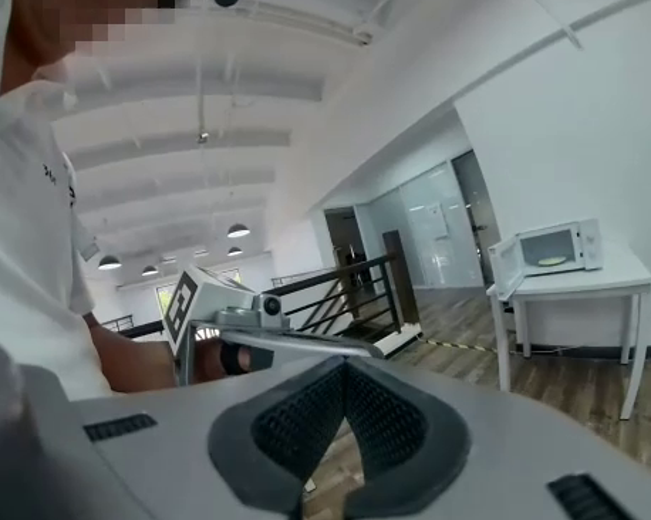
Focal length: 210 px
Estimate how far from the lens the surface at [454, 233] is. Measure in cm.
370.4 centimetres
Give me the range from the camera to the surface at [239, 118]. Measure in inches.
126.4 inches
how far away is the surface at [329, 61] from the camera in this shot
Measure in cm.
230.6 centimetres
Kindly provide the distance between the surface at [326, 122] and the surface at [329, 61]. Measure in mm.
899 millimetres
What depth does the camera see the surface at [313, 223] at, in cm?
495.5 centimetres
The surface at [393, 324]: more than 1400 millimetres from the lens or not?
yes
